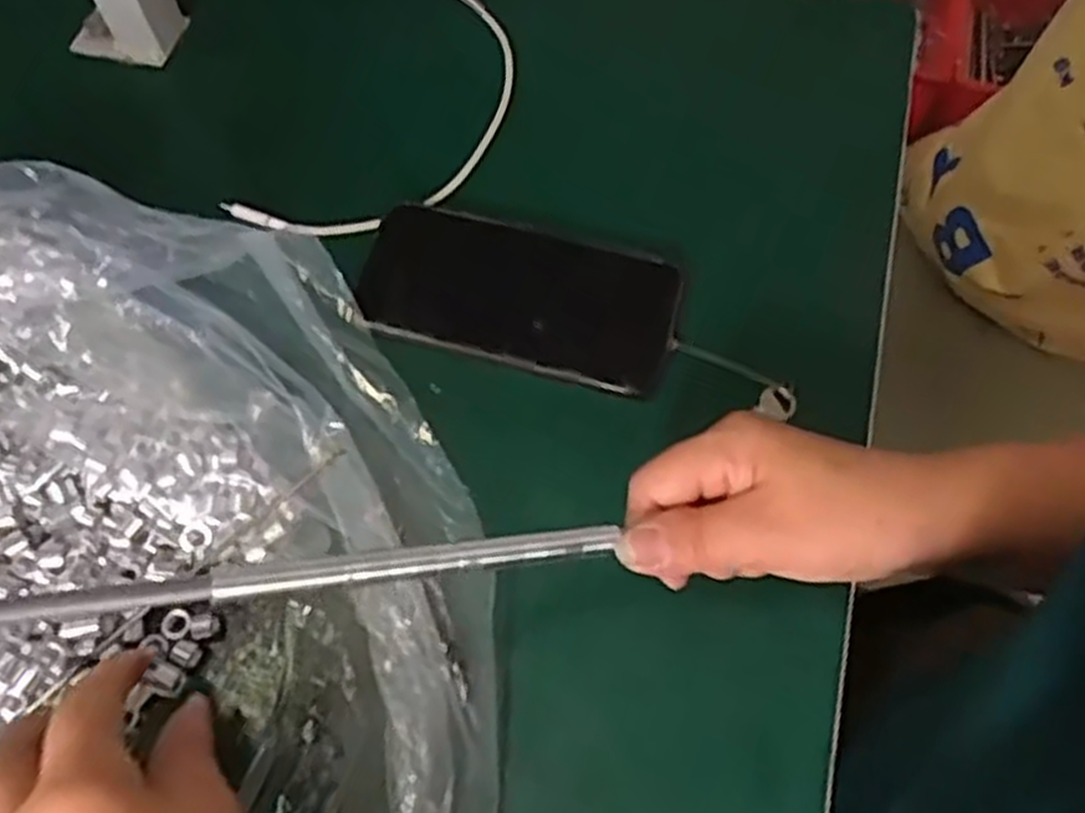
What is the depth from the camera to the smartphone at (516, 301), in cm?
46.2
